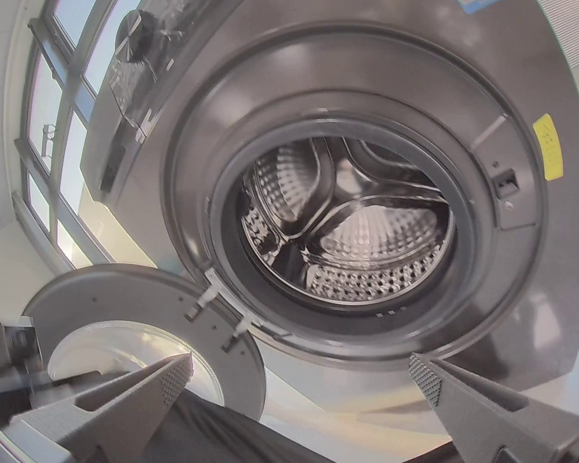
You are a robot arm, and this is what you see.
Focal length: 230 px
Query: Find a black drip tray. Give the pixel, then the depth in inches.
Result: can't see any black drip tray
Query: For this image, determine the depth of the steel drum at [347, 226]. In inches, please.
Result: 22.0
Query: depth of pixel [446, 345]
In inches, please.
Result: 10.6
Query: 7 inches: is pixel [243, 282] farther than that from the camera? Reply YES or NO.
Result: YES
